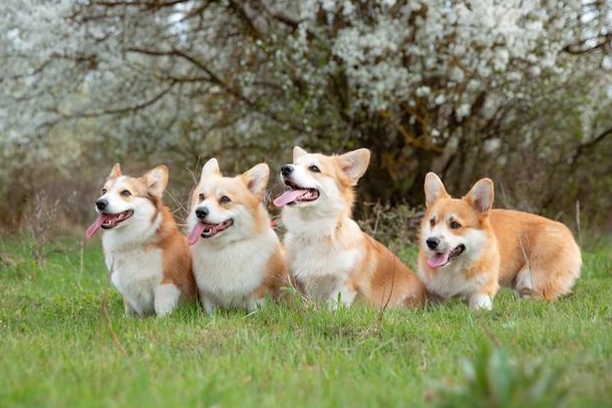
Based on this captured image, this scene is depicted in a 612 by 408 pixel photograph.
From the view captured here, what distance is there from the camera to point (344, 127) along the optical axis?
9.85 metres

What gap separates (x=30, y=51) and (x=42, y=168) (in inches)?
189

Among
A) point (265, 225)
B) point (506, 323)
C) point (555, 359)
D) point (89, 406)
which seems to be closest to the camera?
point (89, 406)

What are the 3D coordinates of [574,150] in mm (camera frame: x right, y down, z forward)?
(4601, -922, 10699)

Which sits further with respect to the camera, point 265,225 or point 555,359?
point 265,225

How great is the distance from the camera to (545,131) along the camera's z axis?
1059 cm

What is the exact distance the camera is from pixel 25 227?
25.6 ft

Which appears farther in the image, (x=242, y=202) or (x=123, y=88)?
(x=123, y=88)

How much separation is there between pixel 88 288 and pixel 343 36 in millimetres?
4530

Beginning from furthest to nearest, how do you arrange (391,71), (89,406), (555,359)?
(391,71), (555,359), (89,406)

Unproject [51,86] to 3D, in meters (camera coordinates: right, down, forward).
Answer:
(-3.93, -1.82, 9.67)

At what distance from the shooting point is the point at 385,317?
410 cm

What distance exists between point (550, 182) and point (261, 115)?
191 inches

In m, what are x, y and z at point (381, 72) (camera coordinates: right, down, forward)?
(1.01, -1.76, 8.37)

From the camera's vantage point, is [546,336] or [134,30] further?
[134,30]

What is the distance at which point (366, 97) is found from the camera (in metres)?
9.00

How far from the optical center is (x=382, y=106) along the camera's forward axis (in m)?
8.52

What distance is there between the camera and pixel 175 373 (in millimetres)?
3087

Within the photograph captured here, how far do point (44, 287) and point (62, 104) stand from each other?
4677 millimetres

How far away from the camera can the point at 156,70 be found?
1041 centimetres

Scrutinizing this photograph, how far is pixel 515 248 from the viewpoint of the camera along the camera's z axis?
5395 mm

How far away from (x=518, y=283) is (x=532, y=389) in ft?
11.6

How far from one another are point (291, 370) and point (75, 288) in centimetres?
376
